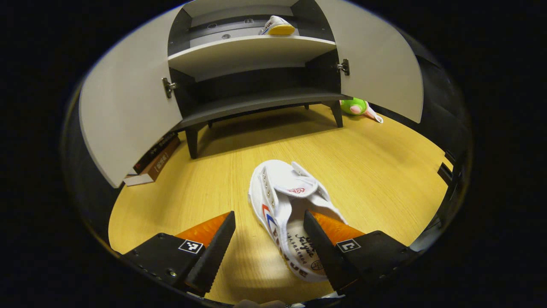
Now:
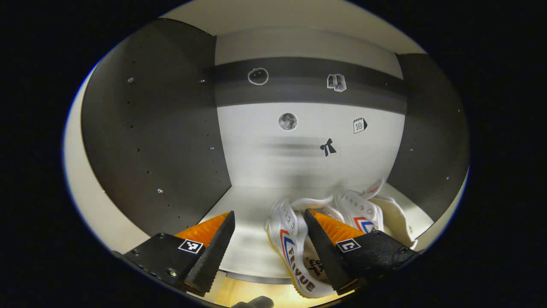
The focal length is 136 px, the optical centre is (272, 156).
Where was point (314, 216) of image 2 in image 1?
on the gripper
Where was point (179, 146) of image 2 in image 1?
out of view
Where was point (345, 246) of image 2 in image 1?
on the gripper
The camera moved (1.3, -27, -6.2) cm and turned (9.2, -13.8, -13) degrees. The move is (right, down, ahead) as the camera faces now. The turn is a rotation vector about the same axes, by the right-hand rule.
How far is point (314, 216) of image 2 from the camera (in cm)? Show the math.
In image 1: it moves with the camera, so can't triangulate
Depth by eye ≈ 12.7 cm
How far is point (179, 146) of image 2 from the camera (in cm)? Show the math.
In image 1: out of view, so can't triangulate
Depth by eye ≈ 16.6 cm
